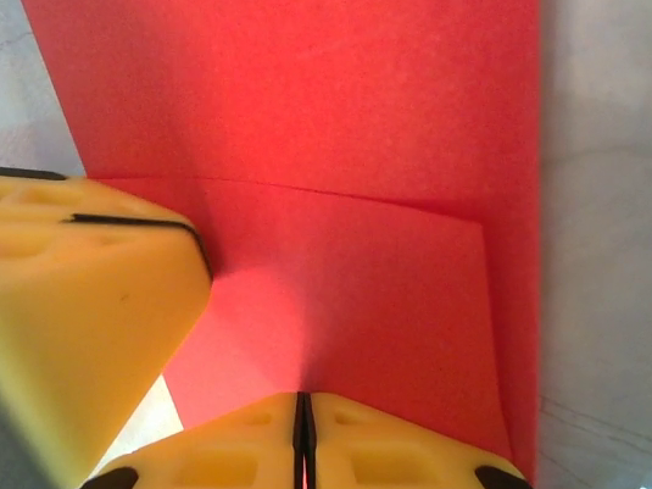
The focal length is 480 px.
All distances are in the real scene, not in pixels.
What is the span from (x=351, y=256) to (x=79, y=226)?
0.044 meters

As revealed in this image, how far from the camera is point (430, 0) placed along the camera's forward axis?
0.048 meters

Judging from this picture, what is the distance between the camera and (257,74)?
6.4 centimetres

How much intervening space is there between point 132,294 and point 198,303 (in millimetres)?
15

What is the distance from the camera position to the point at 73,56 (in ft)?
0.284

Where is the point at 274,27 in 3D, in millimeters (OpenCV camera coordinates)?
(-6, -27, 60)

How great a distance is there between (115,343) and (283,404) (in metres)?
0.030

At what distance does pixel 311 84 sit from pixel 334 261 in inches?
1.00

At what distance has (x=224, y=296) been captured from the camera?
0.092m

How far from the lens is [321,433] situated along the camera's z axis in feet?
0.237

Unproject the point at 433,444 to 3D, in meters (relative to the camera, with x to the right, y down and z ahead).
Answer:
(0.015, 0.029, 0.070)

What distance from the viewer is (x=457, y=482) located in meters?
0.060

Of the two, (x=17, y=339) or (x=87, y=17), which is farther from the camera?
(x=87, y=17)

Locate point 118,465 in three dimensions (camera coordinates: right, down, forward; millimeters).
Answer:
(-28, 30, 63)

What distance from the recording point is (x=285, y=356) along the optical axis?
8.9 cm

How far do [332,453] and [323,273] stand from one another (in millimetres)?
25

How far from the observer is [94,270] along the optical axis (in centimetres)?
6.5

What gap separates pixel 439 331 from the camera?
0.216ft

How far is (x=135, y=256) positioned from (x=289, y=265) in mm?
24

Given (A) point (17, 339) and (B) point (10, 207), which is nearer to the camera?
(A) point (17, 339)
